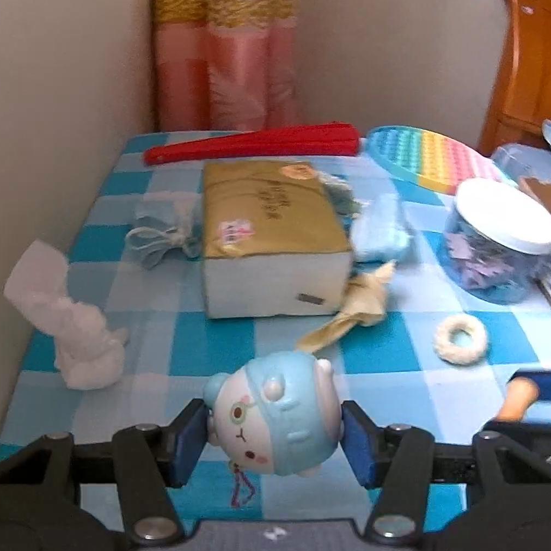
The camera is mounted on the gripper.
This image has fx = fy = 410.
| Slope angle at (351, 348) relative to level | 0 degrees |
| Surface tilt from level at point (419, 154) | 1 degree |
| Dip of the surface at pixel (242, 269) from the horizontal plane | 89 degrees |
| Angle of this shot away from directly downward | 50 degrees |
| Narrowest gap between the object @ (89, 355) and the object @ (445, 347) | 20.1 cm |
